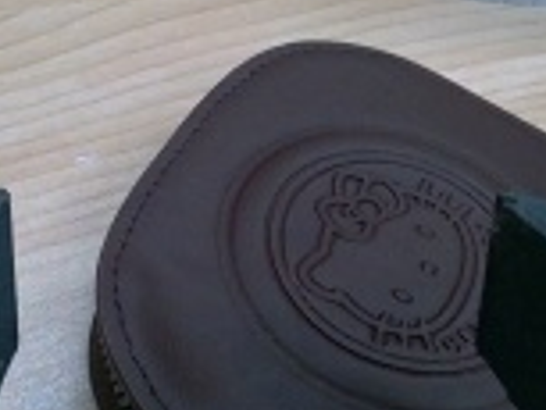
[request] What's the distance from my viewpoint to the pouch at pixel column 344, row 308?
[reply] Approximately 5.1 in.
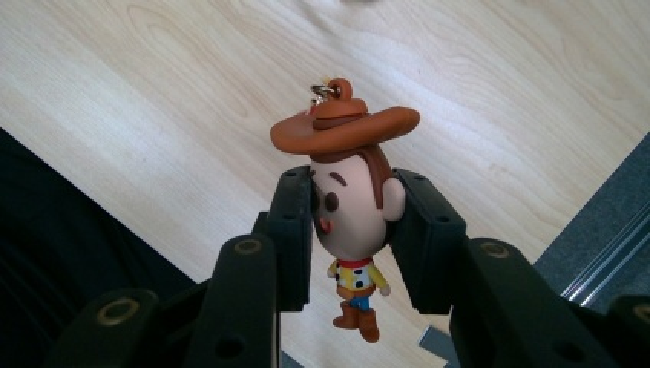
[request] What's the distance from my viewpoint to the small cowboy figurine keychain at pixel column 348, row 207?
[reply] Approximately 3.7 in.
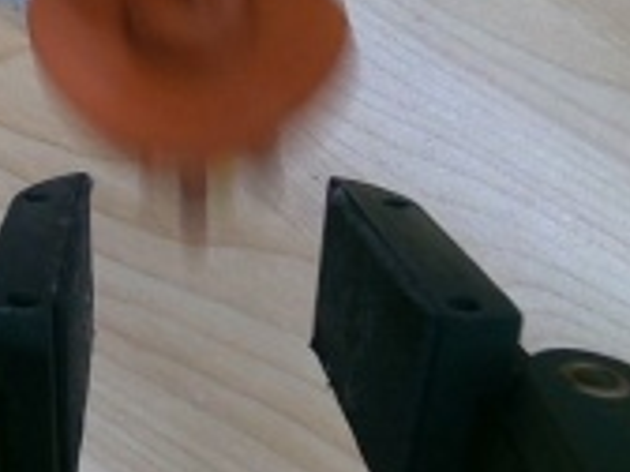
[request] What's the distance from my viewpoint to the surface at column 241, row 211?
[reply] Approximately 9.1 in.
